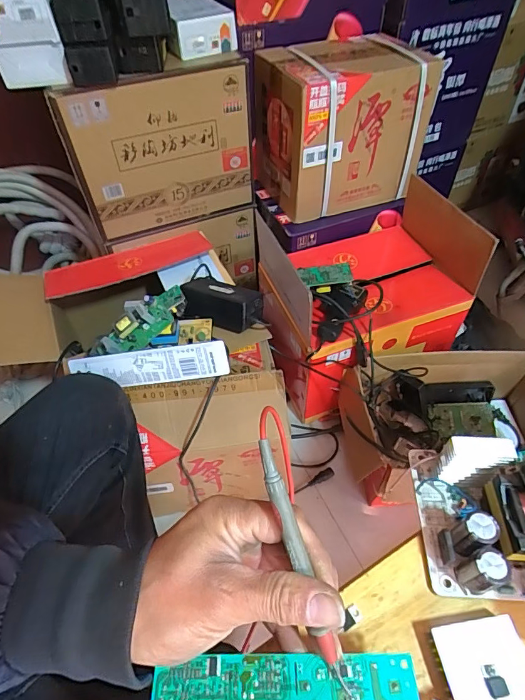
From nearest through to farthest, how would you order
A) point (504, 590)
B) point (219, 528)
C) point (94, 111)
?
point (219, 528) < point (504, 590) < point (94, 111)

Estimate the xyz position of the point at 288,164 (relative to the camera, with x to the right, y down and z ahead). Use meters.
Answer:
(0.057, -0.408, 0.915)

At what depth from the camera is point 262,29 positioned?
84.7cm

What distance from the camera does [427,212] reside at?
921mm

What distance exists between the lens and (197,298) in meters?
0.763

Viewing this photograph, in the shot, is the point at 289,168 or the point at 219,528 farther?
the point at 289,168

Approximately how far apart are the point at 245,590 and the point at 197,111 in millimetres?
877

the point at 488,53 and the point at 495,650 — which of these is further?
the point at 488,53

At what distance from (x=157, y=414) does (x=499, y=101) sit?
1.317 metres

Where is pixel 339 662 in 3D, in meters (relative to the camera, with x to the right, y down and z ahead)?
(0.044, 0.179, 0.238)

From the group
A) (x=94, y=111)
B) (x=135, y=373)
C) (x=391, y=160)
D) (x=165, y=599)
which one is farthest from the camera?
(x=391, y=160)

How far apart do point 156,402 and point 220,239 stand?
23.00 inches

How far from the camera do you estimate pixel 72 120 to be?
76.3 cm

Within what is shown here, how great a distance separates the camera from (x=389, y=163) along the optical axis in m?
0.928

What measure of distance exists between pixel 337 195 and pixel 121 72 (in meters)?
0.490

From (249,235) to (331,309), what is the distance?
42.6cm

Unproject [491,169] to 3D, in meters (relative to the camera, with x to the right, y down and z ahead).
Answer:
(0.781, -0.617, 1.418)

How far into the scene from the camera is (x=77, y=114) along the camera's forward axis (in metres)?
0.751

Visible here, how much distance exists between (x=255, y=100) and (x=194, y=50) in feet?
0.512

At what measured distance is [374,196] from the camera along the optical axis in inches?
38.61

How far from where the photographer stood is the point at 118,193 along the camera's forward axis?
2.927ft

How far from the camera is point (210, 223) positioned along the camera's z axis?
104.5 centimetres
